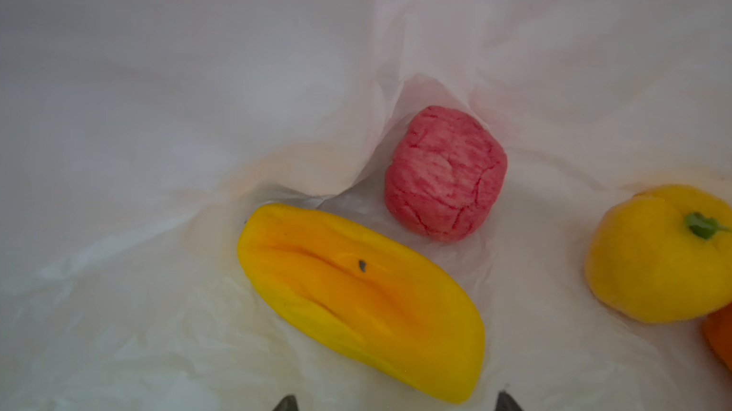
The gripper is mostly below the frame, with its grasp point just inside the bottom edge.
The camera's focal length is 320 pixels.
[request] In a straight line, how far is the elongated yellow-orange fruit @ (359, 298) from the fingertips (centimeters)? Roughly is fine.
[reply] 6
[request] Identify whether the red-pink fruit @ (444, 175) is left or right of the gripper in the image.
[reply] right
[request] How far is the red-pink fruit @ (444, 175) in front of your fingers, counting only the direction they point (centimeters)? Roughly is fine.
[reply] 9
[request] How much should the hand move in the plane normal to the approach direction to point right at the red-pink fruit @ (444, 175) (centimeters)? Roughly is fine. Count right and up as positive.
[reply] [2, 4]
